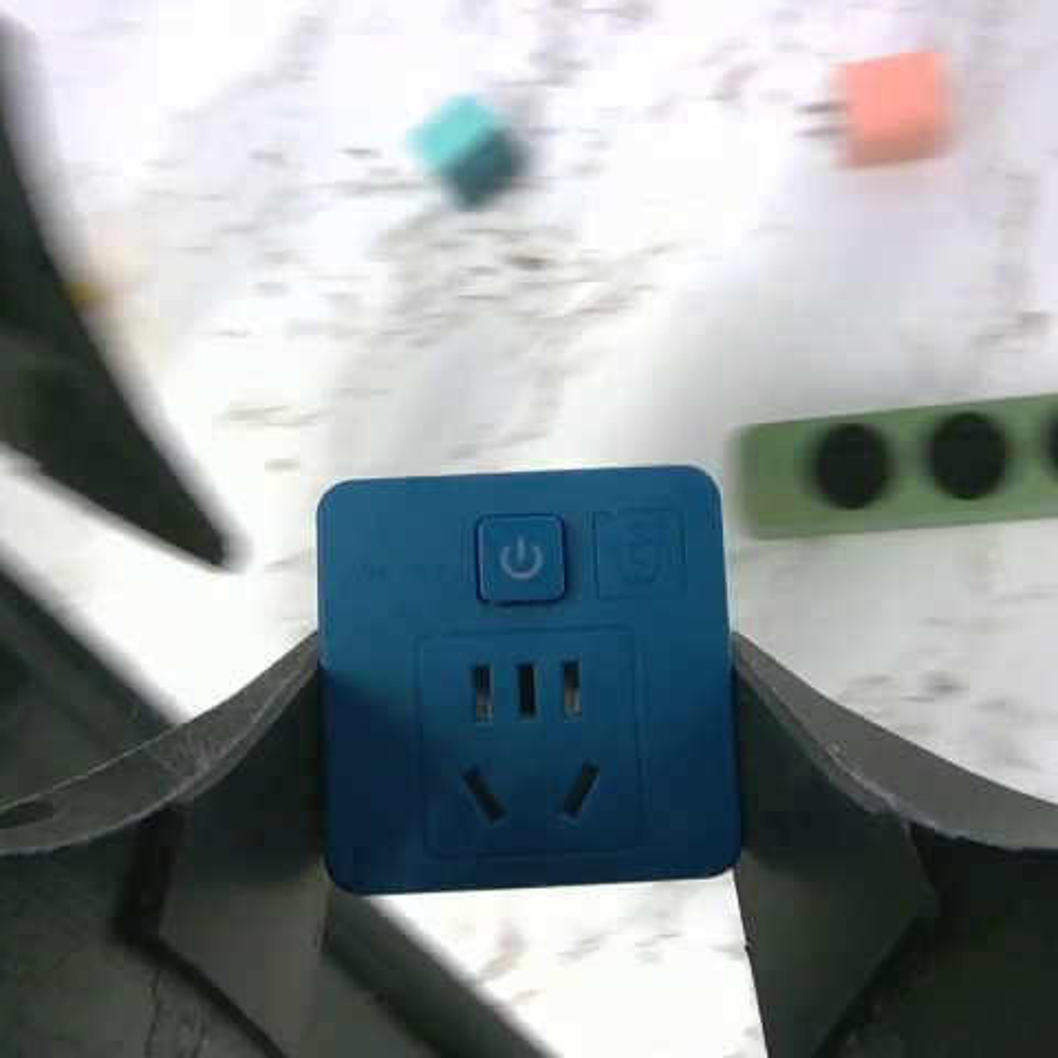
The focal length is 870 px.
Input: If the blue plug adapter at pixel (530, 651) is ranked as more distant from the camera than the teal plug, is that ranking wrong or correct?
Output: wrong
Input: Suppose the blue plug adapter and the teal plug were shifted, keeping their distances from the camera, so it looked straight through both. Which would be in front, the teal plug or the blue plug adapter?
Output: the blue plug adapter
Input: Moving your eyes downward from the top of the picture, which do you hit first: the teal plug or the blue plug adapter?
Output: the teal plug
